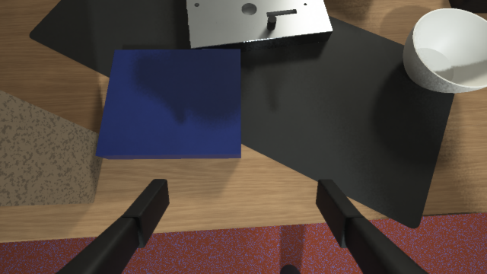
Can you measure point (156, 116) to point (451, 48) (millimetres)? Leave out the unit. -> 363
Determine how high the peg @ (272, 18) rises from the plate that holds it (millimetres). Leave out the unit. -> 13
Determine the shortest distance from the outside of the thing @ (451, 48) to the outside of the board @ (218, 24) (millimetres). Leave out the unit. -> 81
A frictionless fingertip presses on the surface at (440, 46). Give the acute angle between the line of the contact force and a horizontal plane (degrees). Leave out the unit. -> 42
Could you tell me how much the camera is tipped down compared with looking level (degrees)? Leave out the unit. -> 74
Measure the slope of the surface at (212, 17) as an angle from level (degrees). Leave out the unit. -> 0
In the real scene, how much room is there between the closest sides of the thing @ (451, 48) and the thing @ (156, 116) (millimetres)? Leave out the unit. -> 185
